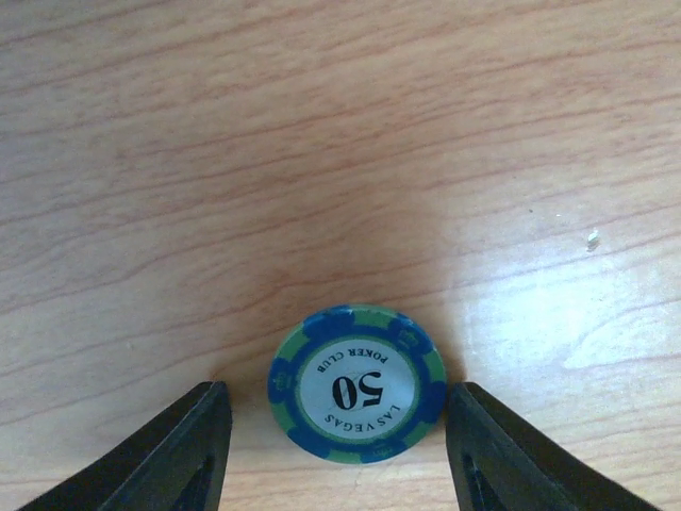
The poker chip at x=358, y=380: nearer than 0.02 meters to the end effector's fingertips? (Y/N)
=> Y
